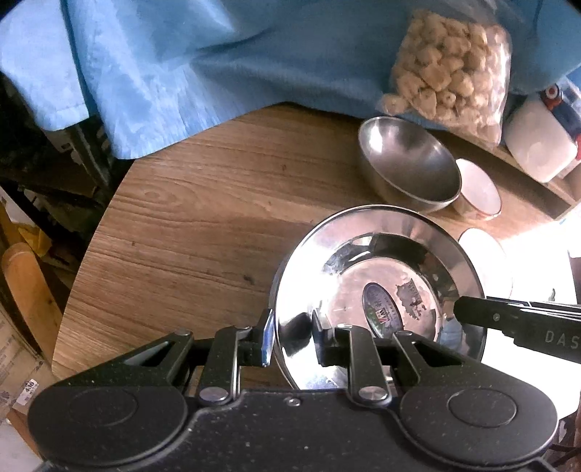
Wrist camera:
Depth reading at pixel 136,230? Around 22.9 cm.
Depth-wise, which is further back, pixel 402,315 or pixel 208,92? Probably pixel 208,92.
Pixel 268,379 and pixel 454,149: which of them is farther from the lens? Pixel 454,149 sits farther back.
